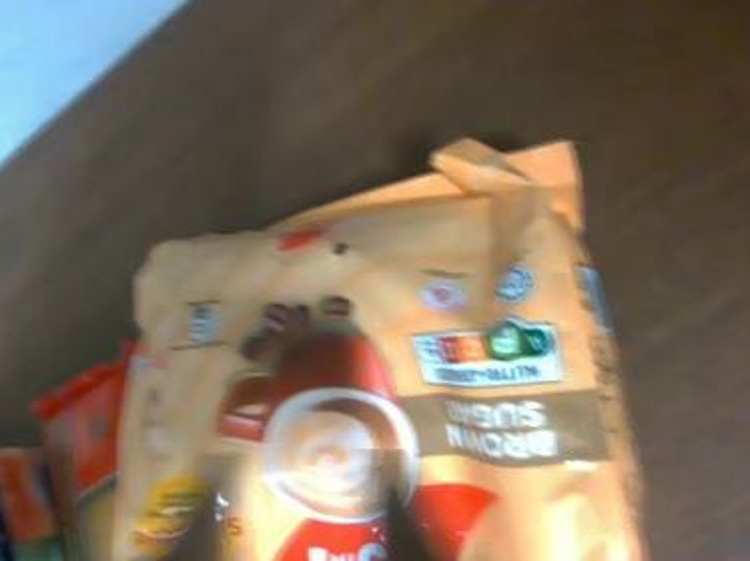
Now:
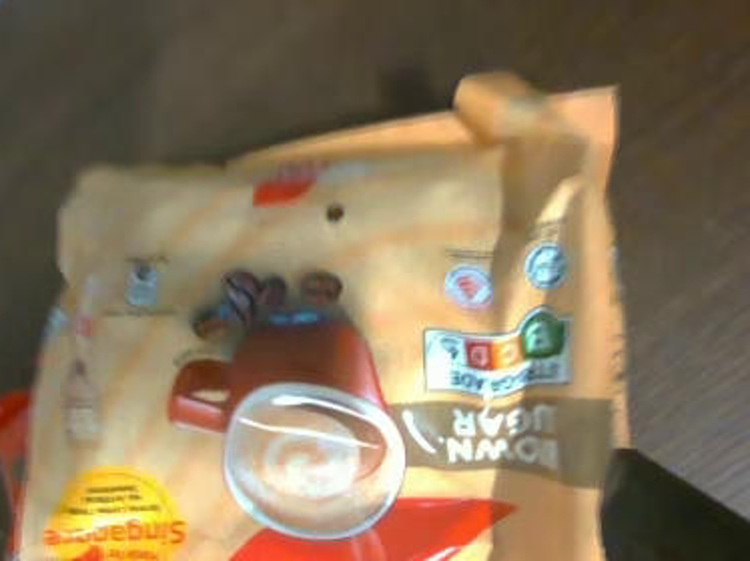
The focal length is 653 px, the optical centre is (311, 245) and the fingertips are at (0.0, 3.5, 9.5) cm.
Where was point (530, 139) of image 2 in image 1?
[501, 189]
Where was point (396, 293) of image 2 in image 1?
[399, 311]
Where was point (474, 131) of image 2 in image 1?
[459, 185]
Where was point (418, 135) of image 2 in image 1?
[414, 191]
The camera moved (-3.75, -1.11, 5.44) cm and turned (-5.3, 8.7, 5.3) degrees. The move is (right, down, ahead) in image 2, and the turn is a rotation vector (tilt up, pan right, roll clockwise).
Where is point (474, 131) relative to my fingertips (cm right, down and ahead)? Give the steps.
Same point in image 1: (459, 185)
Lens distortion: small
Corrected for the turn = (459, 185) rotated by (5.3, -8.7, -5.3) degrees = (350, 117)
Disparity in x = 350 - 474 = -124 px
Pixels from centre = 350 - 311 = 39 px
Depth = (focal length * move right - pixels from centre * move ahead) / disparity = (653 * (-3.75) - 39 * 5.44) / (-124) = (-2448.75 - 212.16) / (-124) = -2660.91 / (-124) = 21.5 cm
Right of the camera = (x - centre x) * depth / focal length = (474 - 311) * 21.5 / 653 = 5.4 cm
Down from the camera = (y - centre y) * depth / focal length = (131 - 245) * 21.5 / 653 = -3.8 cm
From the fingertips = (right, down, depth) - fingertips = (5.4, -3.8, 21.5) - (0.0, 3.5, 9.5) = (5.4, -7.3, 12.0) cm
Would the fingertips close on that exact spot? no
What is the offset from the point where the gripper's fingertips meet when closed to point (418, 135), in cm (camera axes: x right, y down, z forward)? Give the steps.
Same point in image 1: (414, 191)
Lens distortion: small
Corrected for the turn = (414, 191) rotated by (5.3, -8.7, -5.3) degrees = (307, 126)
Disparity in x = 307 - 418 = -111 px
Pixels from centre = 307 - 311 = -4 px
Depth = (focal length * move right - pixels from centre * move ahead) / disparity = (653 * (-3.75) - (-4) * 5.44) / (-111) = (-2448.75 - (-21.76)) / (-111) = -2426.99 / (-111) = 21.9 cm
Right of the camera = (x - centre x) * depth / focal length = (418 - 311) * 21.9 / 653 = 3.6 cm
Down from the camera = (y - centre y) * depth / focal length = (135 - 245) * 21.9 / 653 = -3.7 cm
From the fingertips = (right, down, depth) - fingertips = (3.6, -3.7, 21.9) - (0.0, 3.5, 9.5) = (3.6, -7.2, 12.4) cm
Would the fingertips close on that exact spot? no
